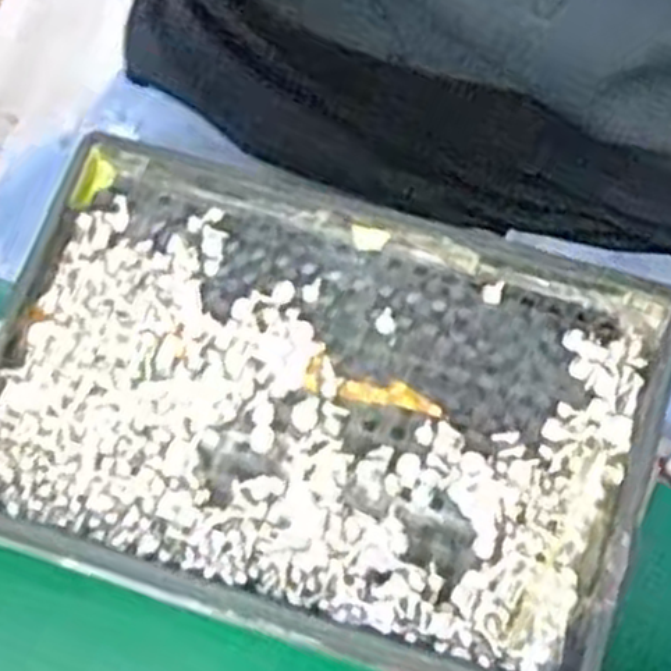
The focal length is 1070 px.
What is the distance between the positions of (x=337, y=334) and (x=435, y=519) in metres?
0.046

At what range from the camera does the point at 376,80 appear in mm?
359

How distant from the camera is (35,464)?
0.223 meters

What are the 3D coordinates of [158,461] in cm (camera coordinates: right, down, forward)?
(-3.7, 2.6, 22.3)

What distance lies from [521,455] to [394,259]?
0.052 meters

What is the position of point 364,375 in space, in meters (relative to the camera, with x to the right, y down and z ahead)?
(0.006, 0.009, 0.229)

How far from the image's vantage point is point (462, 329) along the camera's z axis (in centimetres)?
23.1

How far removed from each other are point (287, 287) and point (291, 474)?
0.138ft

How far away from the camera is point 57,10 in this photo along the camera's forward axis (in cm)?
130.1

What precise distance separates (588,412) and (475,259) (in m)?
0.040

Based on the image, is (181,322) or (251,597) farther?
(181,322)

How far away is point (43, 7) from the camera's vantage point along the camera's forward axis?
1297 millimetres

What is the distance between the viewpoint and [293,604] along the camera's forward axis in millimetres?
209

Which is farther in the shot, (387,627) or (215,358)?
(215,358)

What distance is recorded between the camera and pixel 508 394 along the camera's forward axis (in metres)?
0.226

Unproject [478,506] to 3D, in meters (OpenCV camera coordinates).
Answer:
(0.029, 0.035, 0.215)

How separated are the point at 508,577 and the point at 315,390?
0.183ft

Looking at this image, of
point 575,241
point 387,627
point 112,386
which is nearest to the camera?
point 387,627

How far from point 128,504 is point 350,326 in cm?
6.0

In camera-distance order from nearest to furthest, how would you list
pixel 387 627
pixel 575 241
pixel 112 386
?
1. pixel 387 627
2. pixel 112 386
3. pixel 575 241

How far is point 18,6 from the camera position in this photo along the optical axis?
1.286m

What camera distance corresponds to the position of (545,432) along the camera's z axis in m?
0.221

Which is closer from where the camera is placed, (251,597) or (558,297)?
(251,597)
